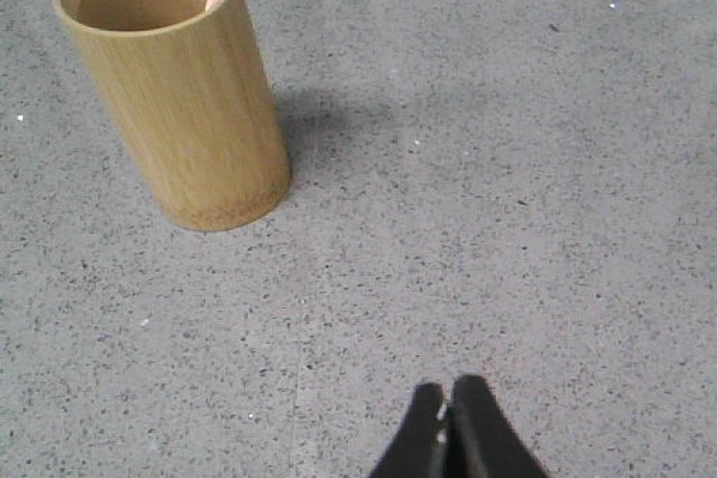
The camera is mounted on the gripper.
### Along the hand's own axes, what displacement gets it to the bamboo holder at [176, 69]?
4.8 inches to the left, then 1.4 inches up, then 8.3 inches forward

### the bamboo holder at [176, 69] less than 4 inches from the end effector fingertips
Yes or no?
no

